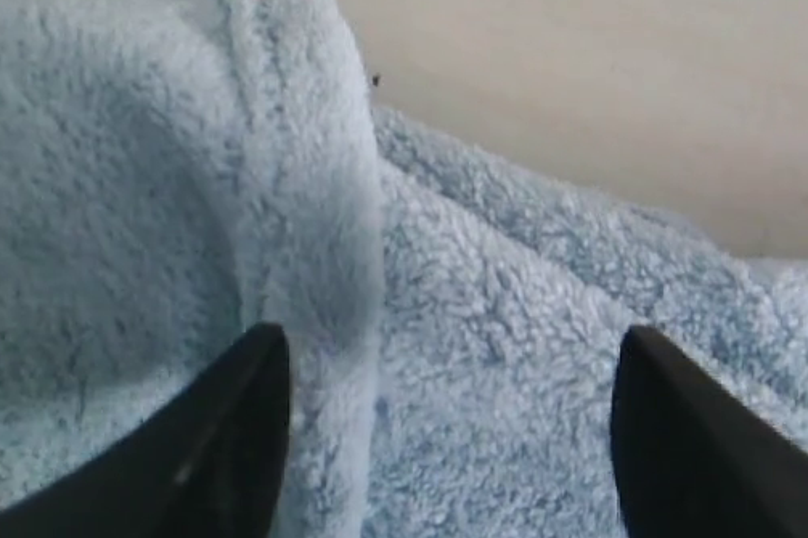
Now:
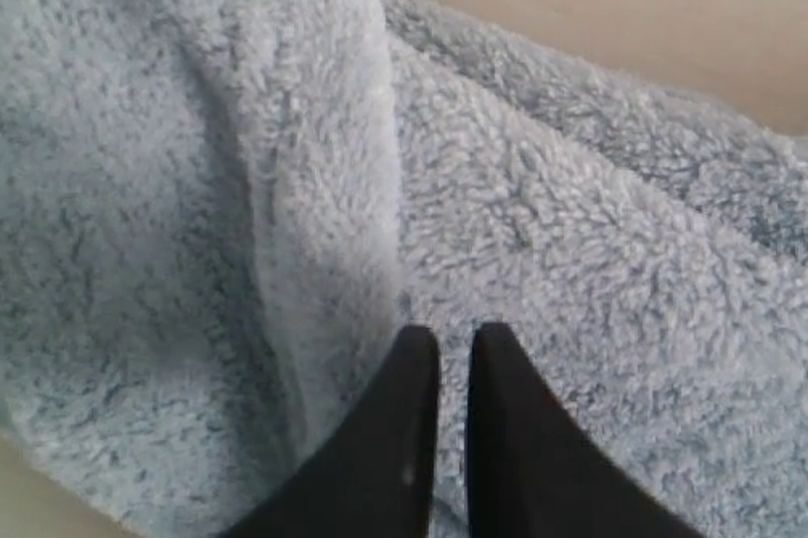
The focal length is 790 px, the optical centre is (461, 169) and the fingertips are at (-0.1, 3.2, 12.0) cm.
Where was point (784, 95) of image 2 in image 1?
[745, 212]
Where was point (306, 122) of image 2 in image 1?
[298, 245]
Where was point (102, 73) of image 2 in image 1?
[111, 195]
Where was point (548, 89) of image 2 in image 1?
[525, 209]
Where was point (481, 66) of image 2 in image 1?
[462, 186]
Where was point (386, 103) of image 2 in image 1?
[374, 227]
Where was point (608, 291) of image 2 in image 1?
[576, 405]
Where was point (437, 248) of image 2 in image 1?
[415, 360]
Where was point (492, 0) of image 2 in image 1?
[475, 117]
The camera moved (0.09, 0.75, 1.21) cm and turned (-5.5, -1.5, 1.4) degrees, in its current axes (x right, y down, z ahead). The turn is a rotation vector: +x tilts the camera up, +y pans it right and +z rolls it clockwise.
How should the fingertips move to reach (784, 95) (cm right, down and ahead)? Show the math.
In image 1: (745, 212)
Lens distortion: small
With the camera's turn undone = (745, 212) rotated by (5.5, 1.5, -1.4) degrees = (769, 129)
Shift in y = 129 − 95 = 34 px
Pixels from centre = 129 − 169 = -40 px
Depth = (focal length × move down − pixels from centre × move ahead) ÷ shift = (790 × 0.75 − (-40) × 1.21) ÷ 34 = (592.5 − (-48.4)) ÷ 34 = 640.9 ÷ 34 = 18.8 cm
Right of the camera = (x − centre x) × depth ÷ focal length = (784 − 461) × 18.8 ÷ 790 = 7.7 cm
Down from the camera = (y − centre y) × depth ÷ focal length = (95 − 169) × 18.8 ÷ 790 = -1.8 cm
Offset = (right, down, depth) − fingertips = (7.7, -1.8, 18.8) − (-0.1, 3.2, 12.0) = (7.8, -5.0, 6.8) cm
Between the fingers? no
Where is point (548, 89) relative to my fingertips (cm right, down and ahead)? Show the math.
In image 1: (525, 209)
Lens distortion: small
With the camera's turn undone = (525, 209) rotated by (5.5, 1.5, -1.4) degrees = (546, 131)
Shift in y = 131 − 89 = 42 px
Pixels from centre = 131 − 169 = -38 px
Depth = (focal length × move down − pixels from centre × move ahead) ÷ shift = (790 × 0.75 − (-38) × 1.21) ÷ 42 = (592.5 − (-45.98)) ÷ 42 = 638.48 ÷ 42 = 15.2 cm
Right of the camera = (x − centre x) × depth ÷ focal length = (548 − 461) × 15.2 ÷ 790 = 1.7 cm
Down from the camera = (y − centre y) × depth ÷ focal length = (89 − 169) × 15.2 ÷ 790 = -1.5 cm
Offset = (right, down, depth) − fingertips = (1.7, -1.5, 15.2) − (-0.1, 3.2, 12.0) = (1.8, -4.7, 3.2) cm
Between the fingers? no
